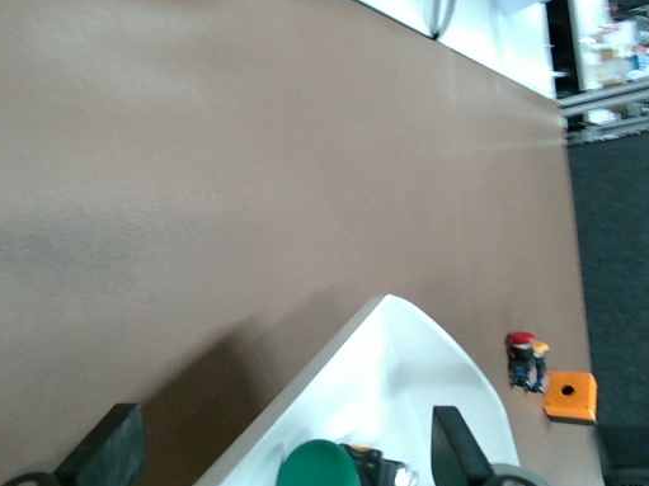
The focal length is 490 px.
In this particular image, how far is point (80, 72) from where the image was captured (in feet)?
0.794

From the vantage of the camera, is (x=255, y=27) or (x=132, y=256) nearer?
(x=132, y=256)

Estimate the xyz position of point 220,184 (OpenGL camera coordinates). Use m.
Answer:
(-0.066, 0.037, -0.310)

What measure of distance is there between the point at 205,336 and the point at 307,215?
0.434 ft

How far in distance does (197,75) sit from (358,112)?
18.8 centimetres

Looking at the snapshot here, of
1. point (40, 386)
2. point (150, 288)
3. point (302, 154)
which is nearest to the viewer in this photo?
point (40, 386)

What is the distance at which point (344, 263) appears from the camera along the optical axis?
41.4cm

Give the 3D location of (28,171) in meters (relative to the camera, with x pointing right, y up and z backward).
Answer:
(-0.133, 0.032, -0.218)

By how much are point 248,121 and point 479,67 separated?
1.824 feet

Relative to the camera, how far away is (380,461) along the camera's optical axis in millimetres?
237

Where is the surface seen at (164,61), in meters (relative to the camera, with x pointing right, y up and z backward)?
(-0.093, 0.105, -0.283)

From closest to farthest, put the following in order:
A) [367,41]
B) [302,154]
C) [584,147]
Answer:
[302,154], [367,41], [584,147]

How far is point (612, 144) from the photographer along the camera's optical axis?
161.9cm

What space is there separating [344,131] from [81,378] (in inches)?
11.52

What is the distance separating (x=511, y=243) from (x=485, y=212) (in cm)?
12.1

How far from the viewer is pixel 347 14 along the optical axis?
1.497 ft

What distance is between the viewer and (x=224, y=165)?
0.314m

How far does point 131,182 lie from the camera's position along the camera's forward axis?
259 millimetres

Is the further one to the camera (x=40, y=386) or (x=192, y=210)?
(x=192, y=210)

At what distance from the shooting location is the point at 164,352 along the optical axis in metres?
0.266

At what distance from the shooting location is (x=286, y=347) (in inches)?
13.58

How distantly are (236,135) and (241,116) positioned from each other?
0.049 ft

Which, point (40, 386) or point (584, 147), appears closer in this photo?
point (40, 386)
